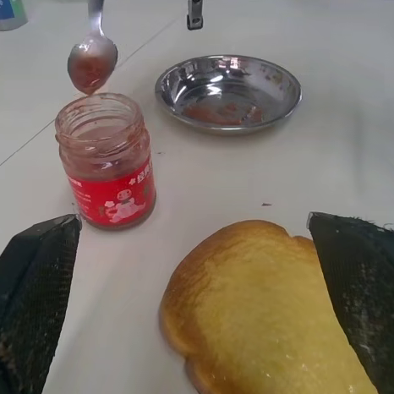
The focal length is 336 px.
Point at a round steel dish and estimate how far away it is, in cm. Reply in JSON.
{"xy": [228, 91], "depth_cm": 35.6}
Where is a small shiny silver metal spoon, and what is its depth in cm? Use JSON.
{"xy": [93, 54], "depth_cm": 18.7}
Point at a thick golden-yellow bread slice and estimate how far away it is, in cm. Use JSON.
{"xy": [268, 315], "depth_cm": 17.1}
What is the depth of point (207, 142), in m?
0.30
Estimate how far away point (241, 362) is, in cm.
15.6
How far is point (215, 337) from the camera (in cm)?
16.5
